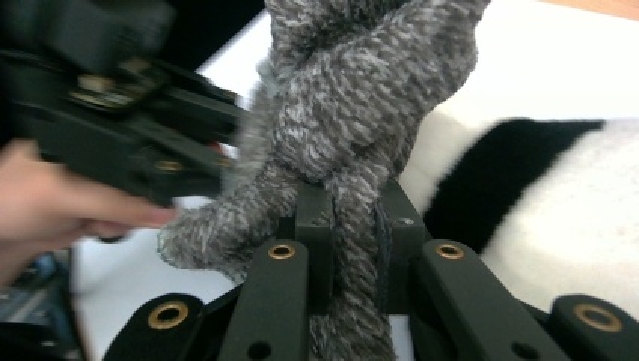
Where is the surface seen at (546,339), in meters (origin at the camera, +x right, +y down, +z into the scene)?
(0.033, 0.023, 0.048)

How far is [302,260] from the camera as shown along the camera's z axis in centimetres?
6.8

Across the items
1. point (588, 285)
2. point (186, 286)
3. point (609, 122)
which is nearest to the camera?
point (588, 285)

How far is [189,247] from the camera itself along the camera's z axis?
8.8cm

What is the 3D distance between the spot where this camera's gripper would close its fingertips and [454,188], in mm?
157

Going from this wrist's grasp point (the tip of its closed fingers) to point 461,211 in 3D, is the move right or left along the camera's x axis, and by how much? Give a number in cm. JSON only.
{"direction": "right", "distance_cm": 9.2}

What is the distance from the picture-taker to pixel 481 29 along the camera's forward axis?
11.95 inches

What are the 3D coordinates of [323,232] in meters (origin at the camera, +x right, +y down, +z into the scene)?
(0.001, 0.012, 0.075)

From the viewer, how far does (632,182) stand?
203 millimetres

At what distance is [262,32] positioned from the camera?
41.4 centimetres

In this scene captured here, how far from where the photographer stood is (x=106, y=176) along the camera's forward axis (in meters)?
0.141

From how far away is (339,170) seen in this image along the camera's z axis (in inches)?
3.49

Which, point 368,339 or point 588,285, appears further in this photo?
point 588,285

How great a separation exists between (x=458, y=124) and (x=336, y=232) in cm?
21.9

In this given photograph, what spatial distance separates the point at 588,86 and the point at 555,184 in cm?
8.7

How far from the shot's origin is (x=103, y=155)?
0.134 meters

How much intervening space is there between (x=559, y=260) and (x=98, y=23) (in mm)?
260

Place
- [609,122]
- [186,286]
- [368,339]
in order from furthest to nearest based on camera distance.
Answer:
[186,286], [609,122], [368,339]

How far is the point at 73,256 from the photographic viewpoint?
13.76 inches

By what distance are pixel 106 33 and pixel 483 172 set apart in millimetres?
236

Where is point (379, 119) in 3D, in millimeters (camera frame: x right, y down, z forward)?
(15, -15, 81)

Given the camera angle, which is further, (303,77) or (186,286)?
(186,286)

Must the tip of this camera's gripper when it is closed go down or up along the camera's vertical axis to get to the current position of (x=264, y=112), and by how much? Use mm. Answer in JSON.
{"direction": "up", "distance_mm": 27}

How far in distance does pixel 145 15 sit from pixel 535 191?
24.6 cm

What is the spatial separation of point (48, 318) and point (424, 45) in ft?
1.365

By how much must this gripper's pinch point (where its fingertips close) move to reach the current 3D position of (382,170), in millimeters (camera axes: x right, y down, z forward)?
(8, -9, -24)

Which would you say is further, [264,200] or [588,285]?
[588,285]
